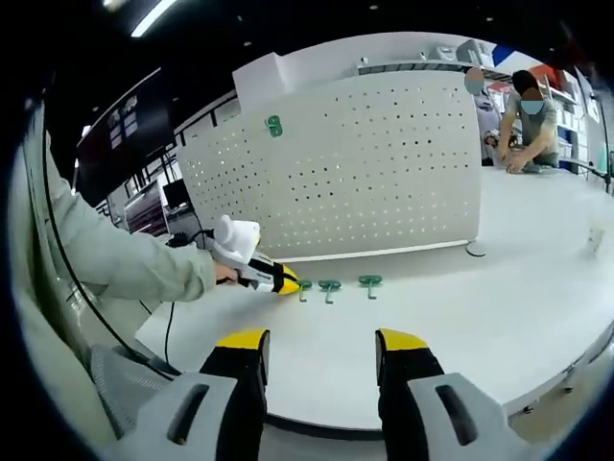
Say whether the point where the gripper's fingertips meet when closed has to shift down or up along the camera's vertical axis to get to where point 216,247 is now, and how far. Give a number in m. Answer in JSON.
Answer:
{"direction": "up", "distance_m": 0.038}

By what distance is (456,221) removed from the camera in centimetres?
36.0

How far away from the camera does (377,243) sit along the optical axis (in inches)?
16.94

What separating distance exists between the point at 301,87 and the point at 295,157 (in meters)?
2.707

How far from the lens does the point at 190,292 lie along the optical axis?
268 mm

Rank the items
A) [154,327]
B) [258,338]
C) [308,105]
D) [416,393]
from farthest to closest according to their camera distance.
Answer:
[154,327] > [308,105] > [258,338] > [416,393]

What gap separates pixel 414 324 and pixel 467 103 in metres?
0.403

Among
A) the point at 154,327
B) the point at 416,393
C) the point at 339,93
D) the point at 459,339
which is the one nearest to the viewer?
the point at 416,393

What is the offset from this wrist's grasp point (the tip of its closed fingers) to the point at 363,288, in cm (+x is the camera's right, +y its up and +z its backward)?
(7.1, -4.1, -23.2)

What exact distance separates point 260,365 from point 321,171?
36.0 centimetres

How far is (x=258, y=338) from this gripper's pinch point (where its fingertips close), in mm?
56

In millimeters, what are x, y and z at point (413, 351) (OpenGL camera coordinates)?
(43, -51, -73)

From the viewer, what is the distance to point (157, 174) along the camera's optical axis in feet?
13.675

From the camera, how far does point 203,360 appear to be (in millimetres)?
269

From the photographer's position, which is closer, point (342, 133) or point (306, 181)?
point (342, 133)

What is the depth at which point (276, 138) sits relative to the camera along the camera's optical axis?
36.5cm

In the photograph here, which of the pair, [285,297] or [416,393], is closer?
[416,393]

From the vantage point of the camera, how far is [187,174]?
454mm

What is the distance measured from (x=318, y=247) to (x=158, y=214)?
0.652 m

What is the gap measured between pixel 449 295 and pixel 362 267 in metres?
0.191

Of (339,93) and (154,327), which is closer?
(339,93)

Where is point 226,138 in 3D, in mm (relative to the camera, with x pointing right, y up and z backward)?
(-204, 217, -383)

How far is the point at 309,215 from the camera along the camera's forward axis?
1.426 ft

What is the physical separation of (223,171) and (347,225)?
0.315 metres

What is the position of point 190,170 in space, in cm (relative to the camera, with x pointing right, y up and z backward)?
(-34.2, 17.6, -44.6)

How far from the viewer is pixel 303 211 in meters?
0.432

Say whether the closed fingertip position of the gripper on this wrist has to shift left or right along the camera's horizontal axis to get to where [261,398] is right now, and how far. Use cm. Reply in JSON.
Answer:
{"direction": "left", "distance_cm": 3.4}
